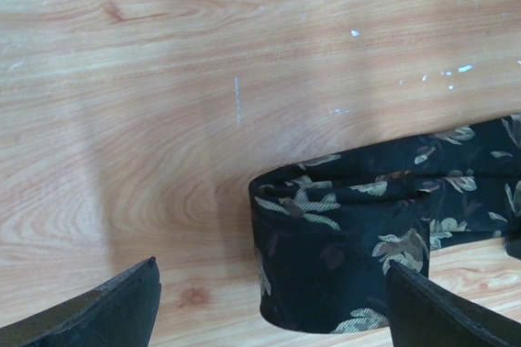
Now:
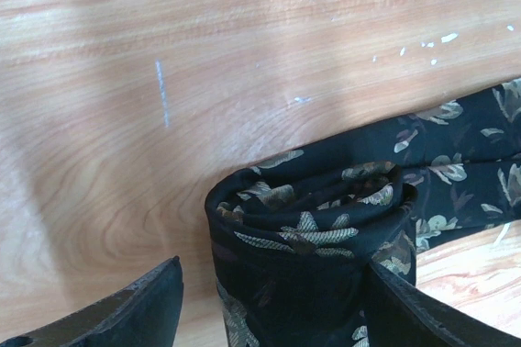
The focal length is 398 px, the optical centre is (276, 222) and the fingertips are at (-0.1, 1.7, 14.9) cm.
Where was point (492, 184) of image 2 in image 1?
[499, 197]
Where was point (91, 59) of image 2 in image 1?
[191, 73]
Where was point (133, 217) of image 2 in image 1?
[207, 190]
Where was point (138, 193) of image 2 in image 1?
[213, 172]
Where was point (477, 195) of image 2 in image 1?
[485, 204]
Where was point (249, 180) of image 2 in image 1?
[295, 173]
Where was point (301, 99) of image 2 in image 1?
[340, 111]
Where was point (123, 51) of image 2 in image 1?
[213, 69]
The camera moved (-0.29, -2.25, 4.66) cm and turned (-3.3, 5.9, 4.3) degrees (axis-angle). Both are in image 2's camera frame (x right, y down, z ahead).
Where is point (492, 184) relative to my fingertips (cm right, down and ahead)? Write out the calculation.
Same point in image 1: (499, 197)
Lens distortion: small
Without the rotation = (499, 197) rotated by (3.3, -5.9, -4.3) degrees = (446, 161)
Shift in x = 446 − 492 = -46 px
Pixels from centre = 446 − 276 = 170 px
Depth = (focal length × move right − pixels from centre × move ahead) / shift = (398 × (-0.29) − 170 × 4.66) / (-46) = (-115.42 − 792.2) / (-46) = -907.62 / (-46) = 19.7 cm
Right of the camera = (x − centre x) × depth / focal length = (492 − 276) × 19.7 / 398 = 10.7 cm
Down from the camera = (y − centre y) × depth / focal length = (184 − 222) × 19.7 / 398 = -1.9 cm
From the fingertips = (right, down, depth) − fingertips = (10.7, -1.9, 19.7) − (-0.1, 1.7, 14.9) = (10.8, -3.6, 4.8) cm
Between the fingers? no
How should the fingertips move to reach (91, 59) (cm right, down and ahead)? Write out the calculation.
Same point in image 1: (191, 73)
Lens distortion: small
Without the rotation = (191, 73) rotated by (3.3, -5.9, -4.3) degrees = (132, 50)
Shift in x = 132 − 91 = 41 px
Pixels from centre = 132 − 276 = -144 px
Depth = (focal length × move right − pixels from centre × move ahead) / shift = (398 × (-0.29) − (-144) × 4.66) / 41 = (-115.42 − (-671.04)) / 41 = 555.62 / 41 = 13.6 cm
Right of the camera = (x − centre x) × depth / focal length = (91 − 276) × 13.6 / 398 = -6.3 cm
Down from the camera = (y − centre y) × depth / focal length = (59 − 222) × 13.6 / 398 = -5.6 cm
From the fingertips = (right, down, depth) − fingertips = (-6.3, -5.6, 13.6) − (-0.1, 1.7, 14.9) = (-6.2, -7.3, -1.3) cm
Between the fingers? no
